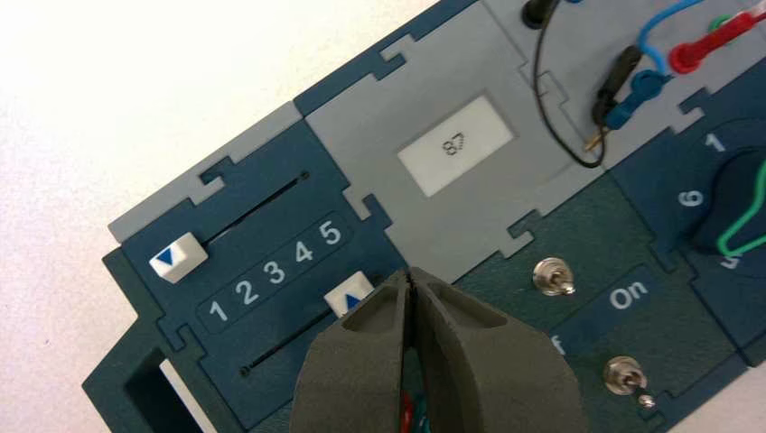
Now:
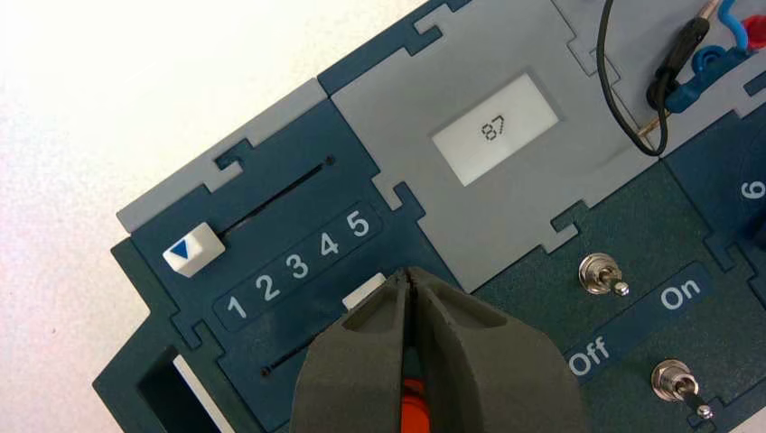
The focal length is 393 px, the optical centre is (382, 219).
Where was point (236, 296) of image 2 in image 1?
[217, 300]
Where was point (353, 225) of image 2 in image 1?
[326, 234]
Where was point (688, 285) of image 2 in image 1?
[635, 286]
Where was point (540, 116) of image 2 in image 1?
[496, 134]
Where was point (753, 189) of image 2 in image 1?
[691, 198]
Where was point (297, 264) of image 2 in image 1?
[274, 270]
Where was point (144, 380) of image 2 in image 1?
[130, 381]
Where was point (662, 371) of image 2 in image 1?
[613, 366]
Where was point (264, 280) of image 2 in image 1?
[243, 285]
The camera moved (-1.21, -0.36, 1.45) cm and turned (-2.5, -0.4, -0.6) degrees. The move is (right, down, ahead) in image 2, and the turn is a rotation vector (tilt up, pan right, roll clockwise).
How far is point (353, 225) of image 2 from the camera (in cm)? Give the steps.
In image 1: (326, 234)
Lens distortion: small
Without the rotation = (326, 234) rotated by (2.5, 0.4, 0.6) degrees = (329, 216)
Disparity in x = 329 - 353 = -24 px
Pixels from centre = 329 - 382 = -53 px
Depth = (focal length * move right - pixels from centre * move ahead) / disparity = (393 * (-1.21) - (-53) * 1.45) / (-24) = (-475.53 - (-76.85)) / (-24) = -398.68 / (-24) = 16.6 cm
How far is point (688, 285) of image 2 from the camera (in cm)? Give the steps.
In image 1: (635, 286)
Lens distortion: small
Without the rotation = (635, 286) rotated by (2.5, 0.4, 0.6) degrees = (637, 271)
Disparity in x = 637 - 688 = -51 px
Pixels from centre = 637 - 382 = 255 px
Depth = (focal length * move right - pixels from centre * move ahead) / disparity = (393 * (-1.21) - 255 * 1.45) / (-51) = (-475.53 - 369.75) / (-51) = -845.28 / (-51) = 16.6 cm
